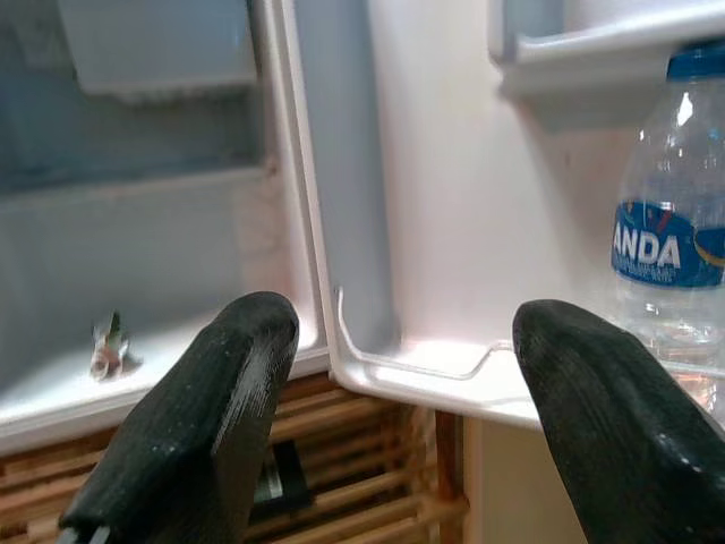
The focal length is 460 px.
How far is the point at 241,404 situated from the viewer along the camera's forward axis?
6.8 cm

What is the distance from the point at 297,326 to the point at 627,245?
0.224 metres

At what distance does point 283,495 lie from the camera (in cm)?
57.1

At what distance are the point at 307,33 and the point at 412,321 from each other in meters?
0.223

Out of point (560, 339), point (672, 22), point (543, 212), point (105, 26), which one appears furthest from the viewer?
point (105, 26)

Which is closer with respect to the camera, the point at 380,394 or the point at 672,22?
the point at 672,22

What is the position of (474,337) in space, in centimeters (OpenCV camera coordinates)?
(8.2, 5.0, 35.3)

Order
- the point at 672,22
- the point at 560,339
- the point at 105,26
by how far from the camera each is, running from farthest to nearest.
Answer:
the point at 105,26
the point at 672,22
the point at 560,339

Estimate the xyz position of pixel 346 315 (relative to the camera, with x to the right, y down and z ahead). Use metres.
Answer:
(-0.016, 0.033, 0.348)

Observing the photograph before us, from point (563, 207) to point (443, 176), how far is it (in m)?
0.082

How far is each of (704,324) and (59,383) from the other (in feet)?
1.820

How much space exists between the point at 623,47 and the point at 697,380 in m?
0.175

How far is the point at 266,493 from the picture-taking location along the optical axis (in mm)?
571

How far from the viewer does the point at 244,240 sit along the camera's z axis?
64.0cm

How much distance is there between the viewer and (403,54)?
12.07 inches

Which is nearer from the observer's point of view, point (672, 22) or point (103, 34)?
point (672, 22)

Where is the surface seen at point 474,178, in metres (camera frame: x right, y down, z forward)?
(0.073, -0.063, 0.313)

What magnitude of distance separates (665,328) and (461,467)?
1.211 feet

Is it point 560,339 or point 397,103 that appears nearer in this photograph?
point 560,339

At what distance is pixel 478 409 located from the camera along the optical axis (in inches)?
11.72

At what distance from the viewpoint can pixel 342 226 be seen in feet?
1.102

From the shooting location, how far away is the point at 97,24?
435mm

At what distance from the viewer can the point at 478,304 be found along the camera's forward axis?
1.128 feet
